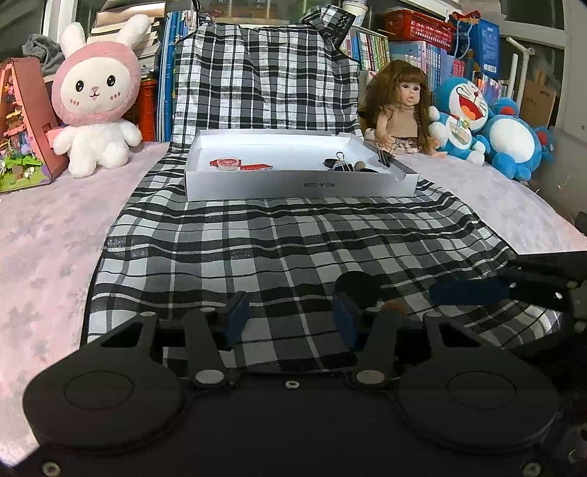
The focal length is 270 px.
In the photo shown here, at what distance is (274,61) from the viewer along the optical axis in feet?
1.611

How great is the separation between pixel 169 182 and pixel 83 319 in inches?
9.00

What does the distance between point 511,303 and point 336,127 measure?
18.72 inches

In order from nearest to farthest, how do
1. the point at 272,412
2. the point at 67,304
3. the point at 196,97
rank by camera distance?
the point at 272,412 < the point at 67,304 < the point at 196,97

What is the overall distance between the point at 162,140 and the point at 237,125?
0.169 metres

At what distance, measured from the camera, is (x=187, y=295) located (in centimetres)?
17.7

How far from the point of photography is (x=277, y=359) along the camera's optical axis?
144 mm

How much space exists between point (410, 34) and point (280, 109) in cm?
48.1

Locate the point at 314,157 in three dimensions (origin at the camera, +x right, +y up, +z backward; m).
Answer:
(0.040, 0.125, -0.455)

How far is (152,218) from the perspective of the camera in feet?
0.813

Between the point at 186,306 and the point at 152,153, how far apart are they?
387mm

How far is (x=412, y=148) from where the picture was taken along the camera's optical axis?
587 millimetres

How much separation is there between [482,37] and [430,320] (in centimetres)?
98.8

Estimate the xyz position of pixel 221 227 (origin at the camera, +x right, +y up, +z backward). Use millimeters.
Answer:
(-67, 3, -255)

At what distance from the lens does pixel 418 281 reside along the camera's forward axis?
209mm

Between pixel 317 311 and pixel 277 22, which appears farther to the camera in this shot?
pixel 277 22

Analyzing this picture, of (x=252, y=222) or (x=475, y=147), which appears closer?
(x=252, y=222)

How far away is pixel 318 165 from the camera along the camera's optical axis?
1.388ft

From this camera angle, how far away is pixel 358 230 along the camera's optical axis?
0.858 feet

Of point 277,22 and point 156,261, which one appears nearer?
point 156,261

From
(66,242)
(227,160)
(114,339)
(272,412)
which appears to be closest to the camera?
(272,412)

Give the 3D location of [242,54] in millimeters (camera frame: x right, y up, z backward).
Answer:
(-98, 353, -462)

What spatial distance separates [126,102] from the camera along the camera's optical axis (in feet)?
1.215
